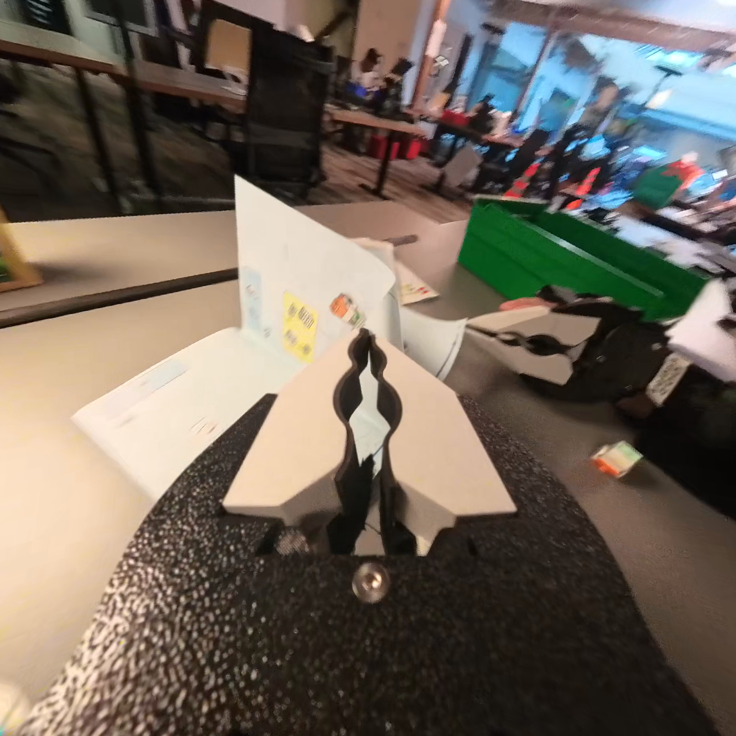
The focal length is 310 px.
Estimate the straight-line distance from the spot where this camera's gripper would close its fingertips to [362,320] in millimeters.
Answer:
28

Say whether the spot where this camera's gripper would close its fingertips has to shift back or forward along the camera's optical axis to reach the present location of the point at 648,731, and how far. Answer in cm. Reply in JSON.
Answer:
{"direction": "back", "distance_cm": 11.5}

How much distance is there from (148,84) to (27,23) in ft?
17.288

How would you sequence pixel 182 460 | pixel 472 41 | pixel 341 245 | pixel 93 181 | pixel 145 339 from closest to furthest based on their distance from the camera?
pixel 341 245
pixel 182 460
pixel 145 339
pixel 93 181
pixel 472 41

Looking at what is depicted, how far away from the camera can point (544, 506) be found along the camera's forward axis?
65mm

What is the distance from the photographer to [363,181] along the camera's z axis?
149.49 inches

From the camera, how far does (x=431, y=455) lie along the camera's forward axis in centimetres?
7.6

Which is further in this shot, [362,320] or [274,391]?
[274,391]

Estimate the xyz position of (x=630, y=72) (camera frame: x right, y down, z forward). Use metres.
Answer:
(3.673, -4.141, 4.329)

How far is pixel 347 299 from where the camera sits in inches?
7.04

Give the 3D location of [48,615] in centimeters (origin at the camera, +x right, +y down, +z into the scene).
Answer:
(-13.6, 10.5, 13.1)

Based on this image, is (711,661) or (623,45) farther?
(623,45)

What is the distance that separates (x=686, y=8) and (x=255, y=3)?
600.8cm

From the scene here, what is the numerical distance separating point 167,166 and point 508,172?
3761 mm

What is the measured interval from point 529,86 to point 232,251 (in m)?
6.942

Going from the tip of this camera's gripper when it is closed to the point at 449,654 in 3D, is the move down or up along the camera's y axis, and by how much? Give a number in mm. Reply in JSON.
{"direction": "down", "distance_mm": 55}

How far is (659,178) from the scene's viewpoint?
9.265ft

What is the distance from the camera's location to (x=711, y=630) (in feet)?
0.626

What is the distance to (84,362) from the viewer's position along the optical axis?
22.2cm

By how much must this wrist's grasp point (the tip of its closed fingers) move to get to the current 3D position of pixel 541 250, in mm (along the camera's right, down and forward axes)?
(229, -139, 255)

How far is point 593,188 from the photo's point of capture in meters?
4.609

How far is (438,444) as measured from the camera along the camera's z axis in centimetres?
7.9

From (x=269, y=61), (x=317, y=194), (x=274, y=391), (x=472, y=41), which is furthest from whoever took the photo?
(x=472, y=41)

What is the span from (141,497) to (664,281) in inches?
26.51

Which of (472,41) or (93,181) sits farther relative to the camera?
(472,41)

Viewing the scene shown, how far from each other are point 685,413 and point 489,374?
0.147m

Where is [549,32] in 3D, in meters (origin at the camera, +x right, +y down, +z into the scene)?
(2.724, -5.037, 4.635)
